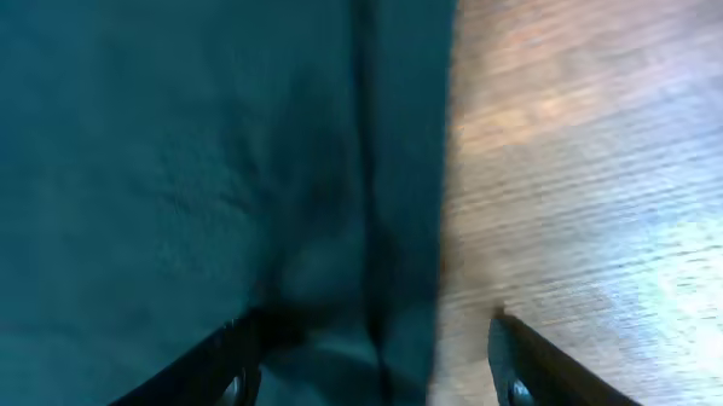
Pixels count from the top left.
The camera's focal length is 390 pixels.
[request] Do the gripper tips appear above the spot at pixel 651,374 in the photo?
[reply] yes
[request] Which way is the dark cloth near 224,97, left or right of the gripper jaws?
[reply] left
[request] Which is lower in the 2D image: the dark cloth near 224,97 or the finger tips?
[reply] the finger tips
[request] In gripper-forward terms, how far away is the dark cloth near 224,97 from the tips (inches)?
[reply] 0.9 inches
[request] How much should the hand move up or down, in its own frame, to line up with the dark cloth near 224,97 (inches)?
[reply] up: 2.0 inches
